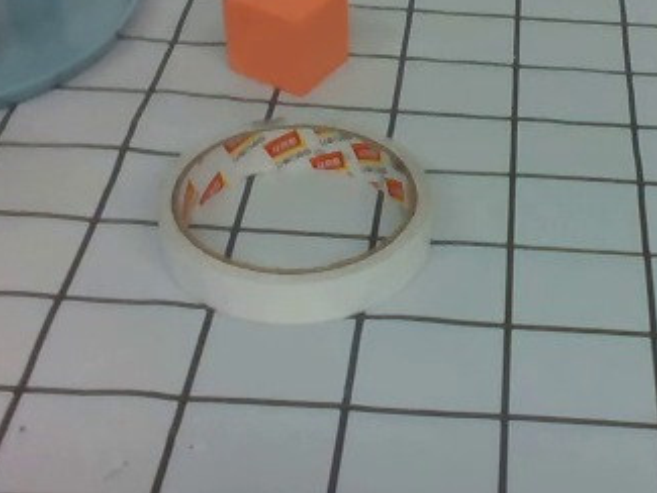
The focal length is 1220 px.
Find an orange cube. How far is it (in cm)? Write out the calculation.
Location: (284, 13)
Edges: (227, 27), (346, 27)
Span in the image = 346 - 227 = 119 px
Real span ≈ 4.8 cm
Depth = focal length · real span / span in the image = 1220 · 4.8 / 119 = 49.2 cm
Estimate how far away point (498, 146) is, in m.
0.486
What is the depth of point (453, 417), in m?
0.377
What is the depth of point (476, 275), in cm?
42.7
